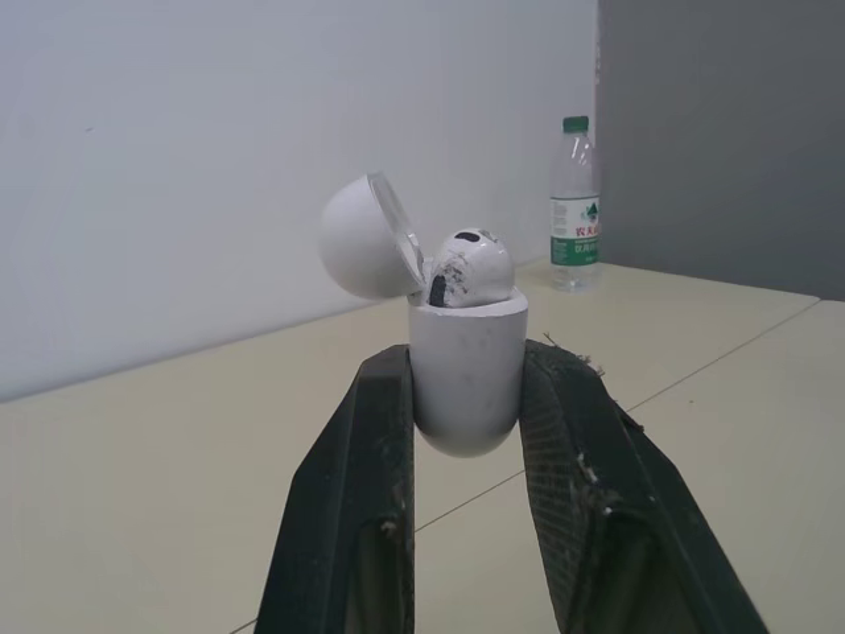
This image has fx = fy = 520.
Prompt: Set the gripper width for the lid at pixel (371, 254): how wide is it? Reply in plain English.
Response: The real width of the lid at pixel (371, 254) is roughly 1.6 cm.

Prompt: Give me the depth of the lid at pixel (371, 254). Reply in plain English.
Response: Measured from the camera, the lid at pixel (371, 254) is 8.0 cm away.

